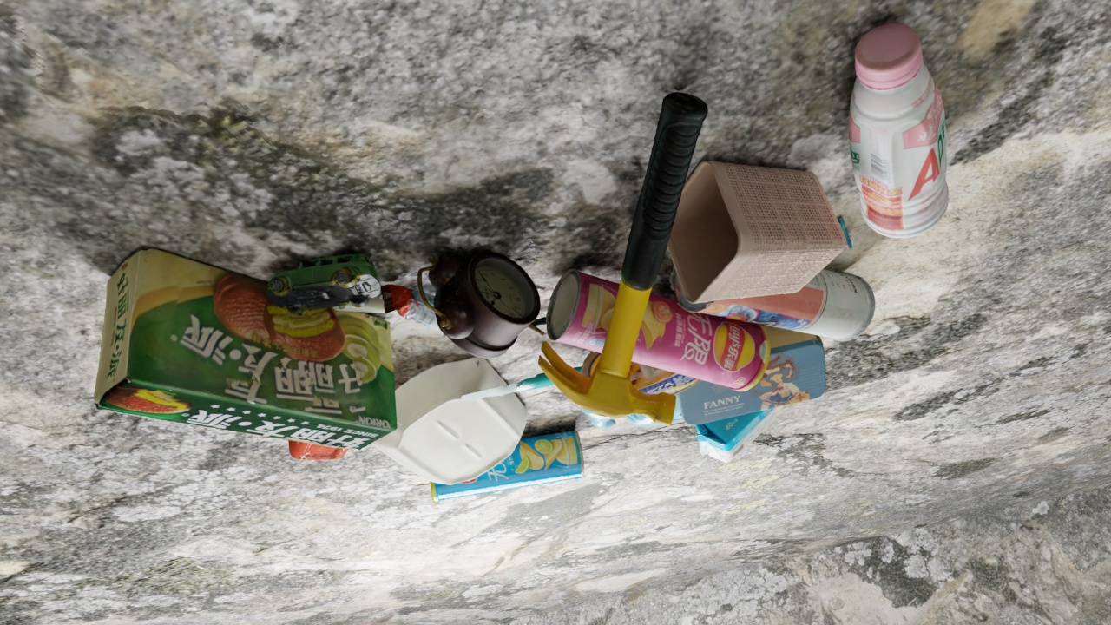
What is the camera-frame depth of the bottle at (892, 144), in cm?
59.1
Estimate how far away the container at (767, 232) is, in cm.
65.5
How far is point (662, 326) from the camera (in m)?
0.727
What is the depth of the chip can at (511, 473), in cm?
110.4
